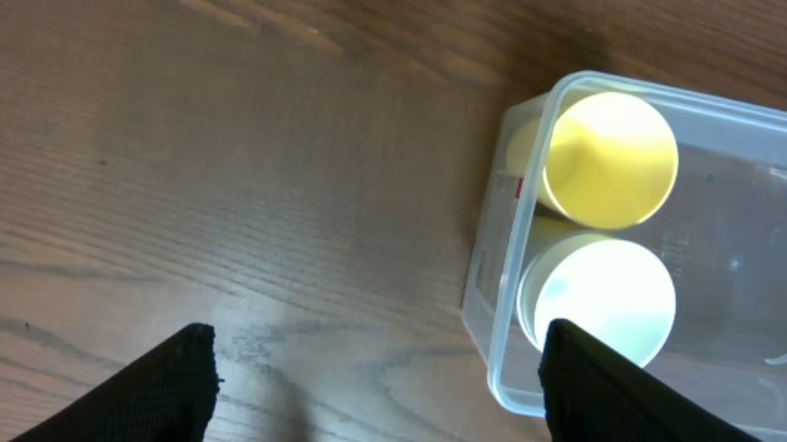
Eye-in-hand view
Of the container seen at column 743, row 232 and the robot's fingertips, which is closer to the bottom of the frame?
the robot's fingertips
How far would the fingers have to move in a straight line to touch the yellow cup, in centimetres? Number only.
27.1
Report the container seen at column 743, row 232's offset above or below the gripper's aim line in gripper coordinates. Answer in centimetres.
down 12.9
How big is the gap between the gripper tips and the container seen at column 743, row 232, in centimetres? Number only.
39.7
